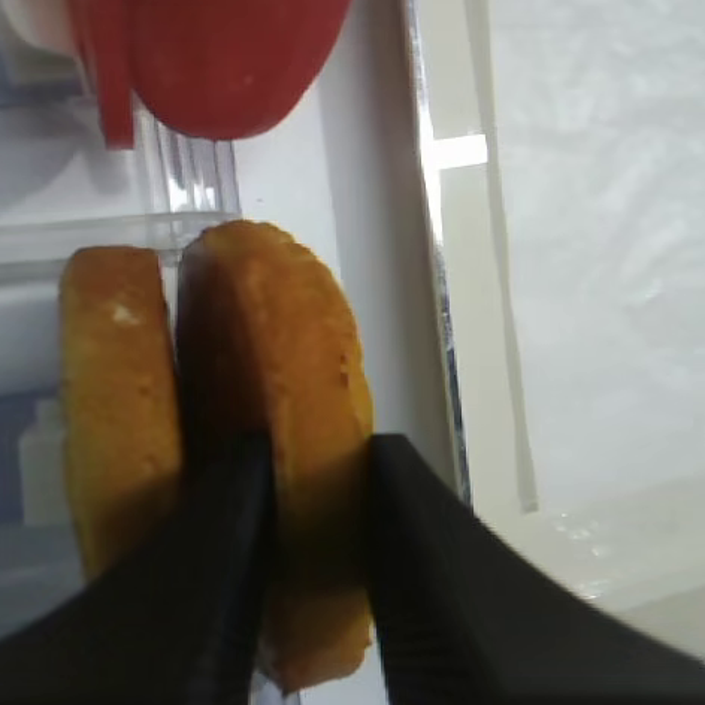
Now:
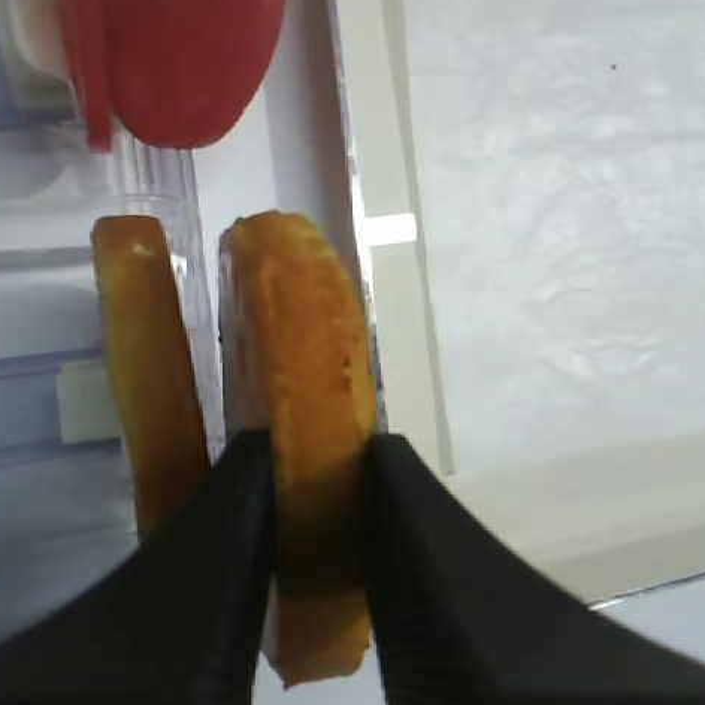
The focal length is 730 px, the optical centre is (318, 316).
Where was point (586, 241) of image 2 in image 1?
[695, 230]
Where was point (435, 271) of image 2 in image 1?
[517, 271]
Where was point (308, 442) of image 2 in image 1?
moved
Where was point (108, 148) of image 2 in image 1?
[129, 142]
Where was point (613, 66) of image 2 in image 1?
out of view
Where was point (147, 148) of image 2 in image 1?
[174, 135]
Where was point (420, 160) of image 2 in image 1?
[501, 137]
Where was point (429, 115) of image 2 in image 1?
[512, 81]
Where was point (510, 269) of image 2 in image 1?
[605, 266]
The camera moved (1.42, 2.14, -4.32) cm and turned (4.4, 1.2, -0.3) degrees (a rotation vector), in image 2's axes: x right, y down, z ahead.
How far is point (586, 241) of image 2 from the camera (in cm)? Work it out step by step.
Same point in image 1: (695, 230)
Lens distortion: small
With the camera's turn undone = (695, 230) rotated by (-4.4, -1.2, 0.3) degrees = (674, 289)
Disparity in x = 674 - 586 = 88 px
Pixels from centre = 674 - 318 = 356 px
Depth = (focal length * move right - pixels from centre * move ahead) / disparity = (730 * 1.42 - 356 * (-4.32)) / 88 = (1036.6 - (-1537.92)) / 88 = 2574.52 / 88 = 29.3 cm
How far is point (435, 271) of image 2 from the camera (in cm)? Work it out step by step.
Same point in image 1: (517, 271)
Lens distortion: small
With the camera's turn undone = (517, 271) rotated by (-4.4, -1.2, 0.3) degrees = (500, 328)
Disparity in x = 500 - 435 = 65 px
Pixels from centre = 500 - 318 = 182 px
Depth = (focal length * move right - pixels from centre * move ahead) / disparity = (730 * 1.42 - 182 * (-4.32)) / 65 = (1036.6 - (-786.24)) / 65 = 1822.84 / 65 = 28.0 cm
